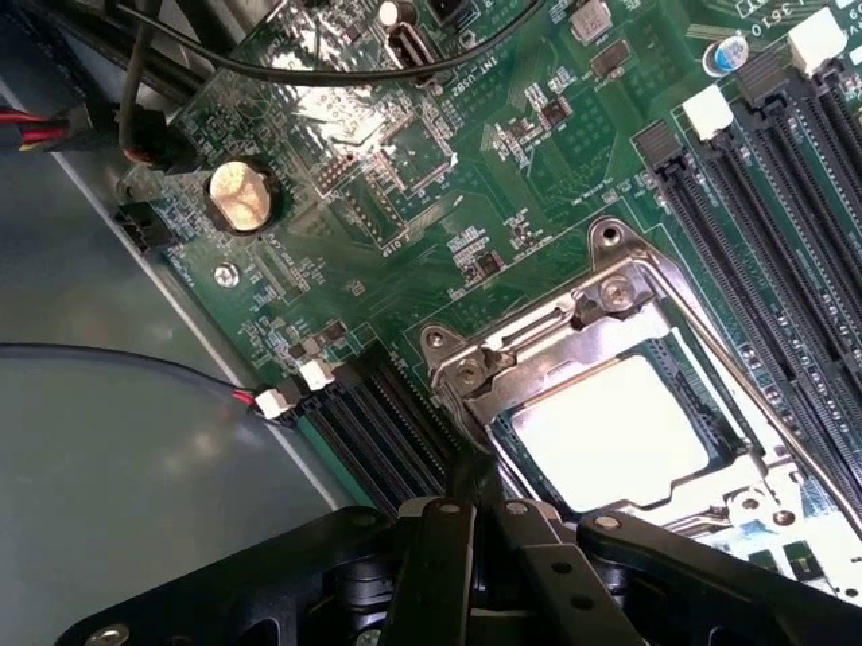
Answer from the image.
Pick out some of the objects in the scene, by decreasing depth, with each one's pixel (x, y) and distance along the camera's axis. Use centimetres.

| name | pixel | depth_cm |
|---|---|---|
| metal screw | [228, 275] | 16.8 |
| white connector | [272, 404] | 16.0 |
| metal screw | [469, 372] | 15.3 |
| white connector | [318, 374] | 15.1 |
| green motherboard | [461, 199] | 14.1 |
| metal screw | [616, 294] | 13.3 |
| black cable | [54, 351] | 13.2 |
| black cable | [144, 35] | 12.1 |
| black RAM slot | [727, 170] | 11.8 |
| black cable | [326, 78] | 11.3 |
| cylindrical capacitor | [722, 58] | 10.8 |
| white connector | [709, 112] | 10.3 |
| white connector | [819, 38] | 9.5 |

